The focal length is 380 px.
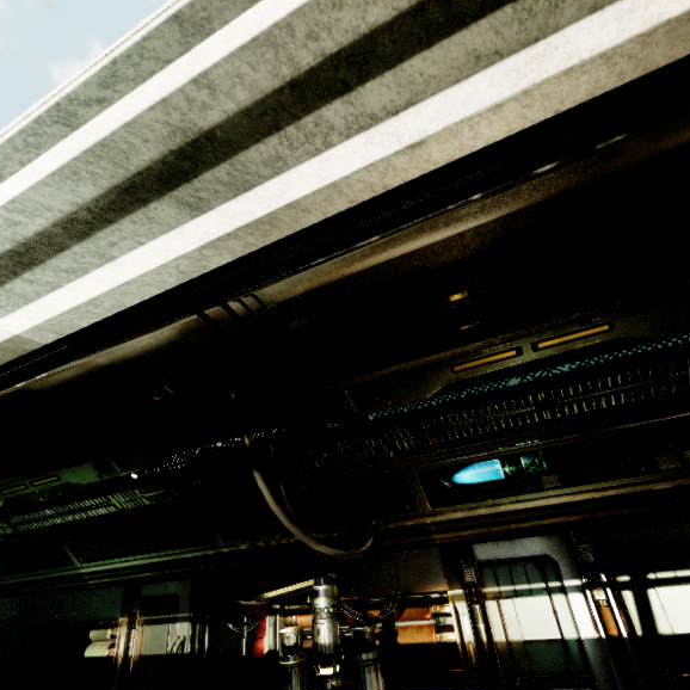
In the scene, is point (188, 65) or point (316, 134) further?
point (316, 134)

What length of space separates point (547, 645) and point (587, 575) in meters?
1.11

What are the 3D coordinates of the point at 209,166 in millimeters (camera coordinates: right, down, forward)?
(-315, -418, 885)

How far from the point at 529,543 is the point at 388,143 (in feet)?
21.4

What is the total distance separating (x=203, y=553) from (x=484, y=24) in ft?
25.9

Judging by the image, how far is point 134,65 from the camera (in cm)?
69

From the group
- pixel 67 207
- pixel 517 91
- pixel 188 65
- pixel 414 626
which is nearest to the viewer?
pixel 188 65

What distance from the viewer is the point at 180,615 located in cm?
790

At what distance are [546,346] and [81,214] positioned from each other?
3474mm

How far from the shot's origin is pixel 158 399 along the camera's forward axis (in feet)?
11.2

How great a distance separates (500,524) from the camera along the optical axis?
5.12m

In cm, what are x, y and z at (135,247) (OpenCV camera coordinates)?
(-59, -28, 109)

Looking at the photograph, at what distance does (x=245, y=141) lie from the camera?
839 millimetres

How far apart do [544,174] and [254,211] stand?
1489 millimetres

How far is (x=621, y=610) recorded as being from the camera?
195 inches

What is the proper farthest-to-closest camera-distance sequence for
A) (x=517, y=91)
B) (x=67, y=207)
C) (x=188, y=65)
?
(x=67, y=207) → (x=517, y=91) → (x=188, y=65)

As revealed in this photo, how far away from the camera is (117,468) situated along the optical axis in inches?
211

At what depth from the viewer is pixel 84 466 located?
548cm

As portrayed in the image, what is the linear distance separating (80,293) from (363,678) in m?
5.55

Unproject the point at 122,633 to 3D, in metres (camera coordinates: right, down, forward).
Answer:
(-4.67, 6.04, 8.36)

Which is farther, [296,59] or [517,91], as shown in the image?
[517,91]

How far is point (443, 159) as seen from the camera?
0.93m

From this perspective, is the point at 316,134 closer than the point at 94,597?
Yes
